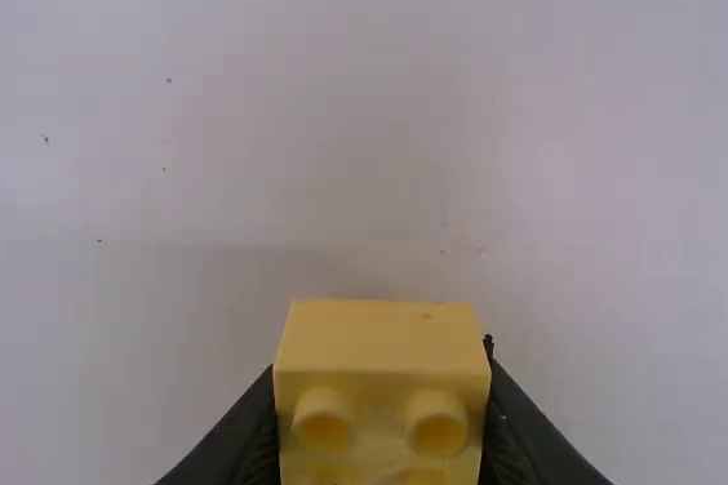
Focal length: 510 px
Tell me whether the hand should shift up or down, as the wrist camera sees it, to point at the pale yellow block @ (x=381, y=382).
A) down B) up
B
